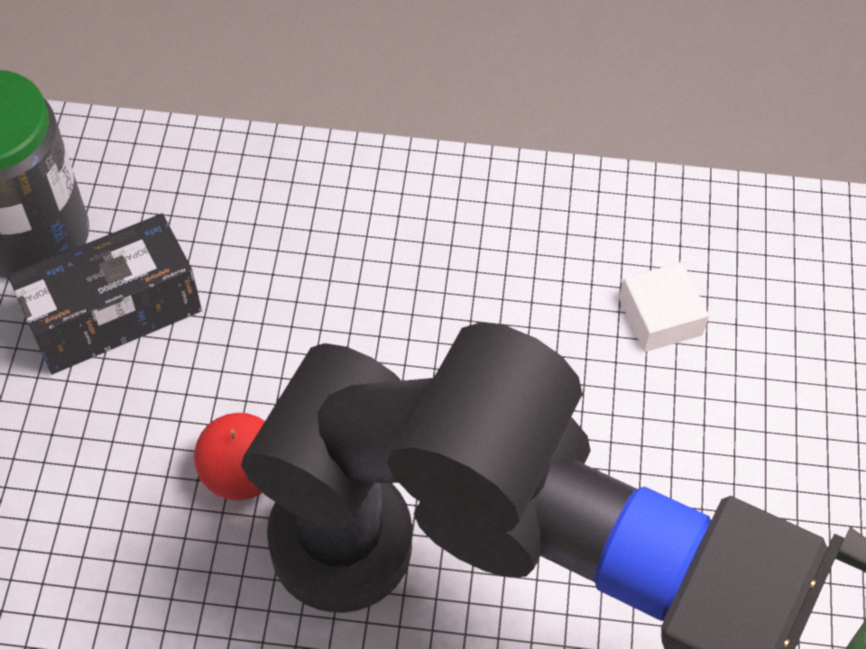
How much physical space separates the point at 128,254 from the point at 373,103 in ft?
4.16

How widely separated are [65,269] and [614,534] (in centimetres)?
47.0

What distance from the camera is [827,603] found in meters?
0.97

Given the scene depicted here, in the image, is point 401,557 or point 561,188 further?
point 561,188

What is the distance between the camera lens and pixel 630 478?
101.9 centimetres

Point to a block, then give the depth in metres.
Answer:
(663,306), 1.057 metres

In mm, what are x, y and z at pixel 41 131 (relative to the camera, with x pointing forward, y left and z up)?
(989, 267, 132)

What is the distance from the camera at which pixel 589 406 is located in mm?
1047

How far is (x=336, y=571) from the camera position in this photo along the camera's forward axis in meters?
0.94

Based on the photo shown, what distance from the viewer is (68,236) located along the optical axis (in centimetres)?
107.5

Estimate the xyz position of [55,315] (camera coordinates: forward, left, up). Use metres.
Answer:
(1.013, 0.263, 0.007)

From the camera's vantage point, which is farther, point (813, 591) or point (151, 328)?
point (151, 328)

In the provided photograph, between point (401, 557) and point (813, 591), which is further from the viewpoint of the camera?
point (401, 557)

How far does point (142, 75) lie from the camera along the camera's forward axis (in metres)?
2.29

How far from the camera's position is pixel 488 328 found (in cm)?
73.6

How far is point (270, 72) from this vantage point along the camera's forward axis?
2.29 m

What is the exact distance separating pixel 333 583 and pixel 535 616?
0.452 feet

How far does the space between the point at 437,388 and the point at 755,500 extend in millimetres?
372
